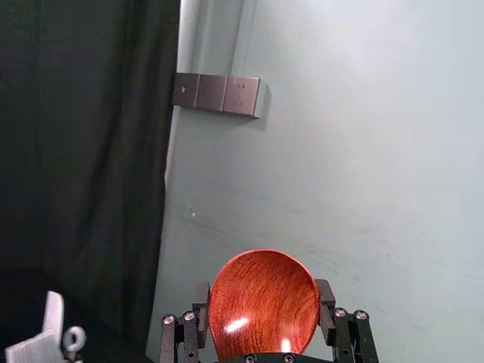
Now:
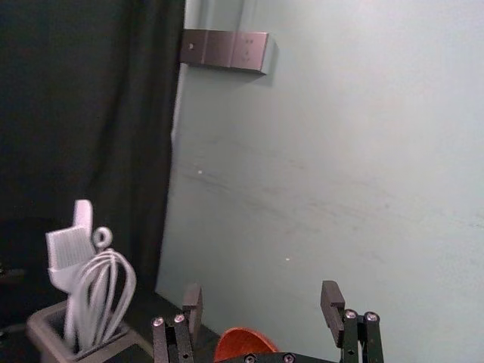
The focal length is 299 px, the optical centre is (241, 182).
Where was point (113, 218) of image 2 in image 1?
[104, 263]
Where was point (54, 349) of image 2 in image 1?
out of view
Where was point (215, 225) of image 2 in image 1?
[210, 270]
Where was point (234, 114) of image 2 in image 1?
[228, 157]
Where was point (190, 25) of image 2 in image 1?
[182, 69]
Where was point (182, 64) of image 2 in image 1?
[175, 106]
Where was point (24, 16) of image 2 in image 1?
[14, 68]
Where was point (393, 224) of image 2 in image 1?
[395, 274]
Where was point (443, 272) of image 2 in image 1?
[452, 328]
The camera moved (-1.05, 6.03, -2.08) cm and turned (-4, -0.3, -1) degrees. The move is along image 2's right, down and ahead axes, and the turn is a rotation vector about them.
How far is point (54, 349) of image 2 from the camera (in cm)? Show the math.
Match in image 1: out of view, so can't triangulate
Depth by eye ≈ 23.6 cm
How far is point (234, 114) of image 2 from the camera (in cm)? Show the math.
Match in image 1: (228, 157)
Lens distortion: small
With the camera's turn undone = (228, 157) rotated by (4, 0.3, 1) degrees = (230, 136)
Shift in y = 136 − 114 = 22 px
Pixels from centre = 136 − 182 = -46 px
Depth = (focal length × move down − pixels from centre × move ahead) / shift = (299 × 6.03 − (-46) × (-2.08)) / 22 = (1802.97 − 95.68) / 22 = 1707.29 / 22 = 77.6 cm
